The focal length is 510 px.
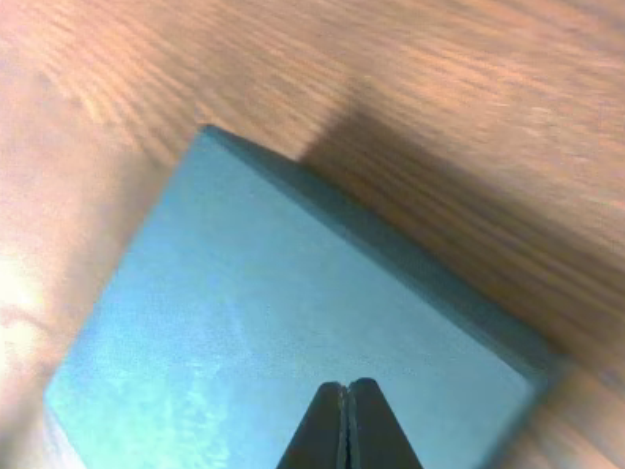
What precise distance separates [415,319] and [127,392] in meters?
0.167

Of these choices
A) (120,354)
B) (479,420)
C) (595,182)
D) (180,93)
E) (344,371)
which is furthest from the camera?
(180,93)

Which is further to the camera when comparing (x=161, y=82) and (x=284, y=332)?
(x=161, y=82)

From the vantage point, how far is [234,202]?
0.824 ft

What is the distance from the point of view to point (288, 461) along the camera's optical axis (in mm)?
68

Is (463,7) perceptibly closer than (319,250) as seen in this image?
No

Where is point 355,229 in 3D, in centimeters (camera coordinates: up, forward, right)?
(0.2, 22.8, 2.0)

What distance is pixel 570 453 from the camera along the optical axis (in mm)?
230

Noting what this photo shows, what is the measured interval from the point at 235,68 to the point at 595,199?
263 millimetres

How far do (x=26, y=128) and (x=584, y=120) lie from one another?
20.49 inches

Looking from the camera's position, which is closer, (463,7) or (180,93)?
(463,7)

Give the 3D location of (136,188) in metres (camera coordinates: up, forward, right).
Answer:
(0.038, 0.426, -0.143)

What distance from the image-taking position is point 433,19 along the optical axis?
29.8cm

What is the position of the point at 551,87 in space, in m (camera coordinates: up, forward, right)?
(0.076, 0.256, 0.124)

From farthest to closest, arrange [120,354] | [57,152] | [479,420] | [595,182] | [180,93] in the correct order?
1. [57,152]
2. [180,93]
3. [120,354]
4. [595,182]
5. [479,420]

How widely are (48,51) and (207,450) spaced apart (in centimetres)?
46.8

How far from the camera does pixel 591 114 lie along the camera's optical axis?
0.244 m

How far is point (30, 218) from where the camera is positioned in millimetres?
508

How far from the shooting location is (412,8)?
12.08 inches

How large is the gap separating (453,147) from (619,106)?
0.083 meters

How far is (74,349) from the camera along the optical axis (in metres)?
0.301

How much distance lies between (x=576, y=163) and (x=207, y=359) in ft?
0.667

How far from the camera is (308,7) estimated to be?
35.2 centimetres
